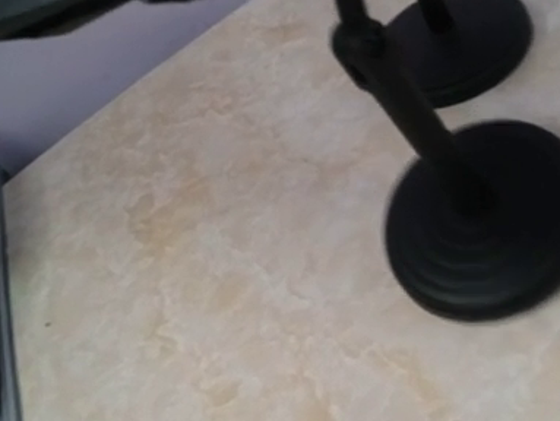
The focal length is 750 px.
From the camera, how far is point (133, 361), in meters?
Close to 0.460 meters.

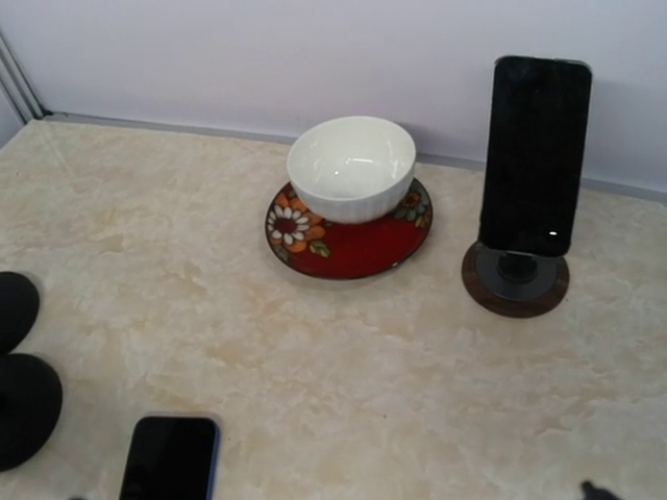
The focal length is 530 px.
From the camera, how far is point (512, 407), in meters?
Close to 0.375 meters.

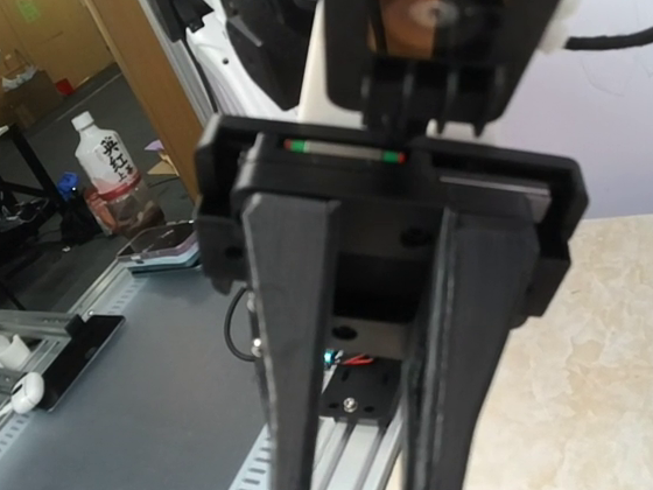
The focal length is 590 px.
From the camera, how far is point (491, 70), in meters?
Close to 0.095 meters.

